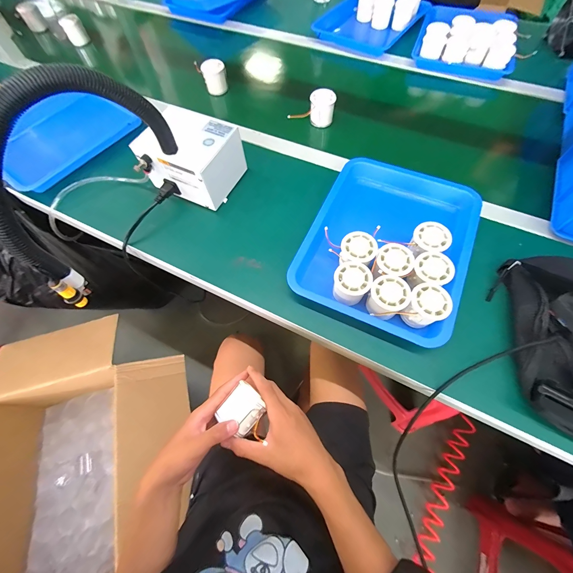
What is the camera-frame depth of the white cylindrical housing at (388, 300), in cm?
44.0
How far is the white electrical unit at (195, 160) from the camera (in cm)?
55.0
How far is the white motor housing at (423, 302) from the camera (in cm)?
42.6
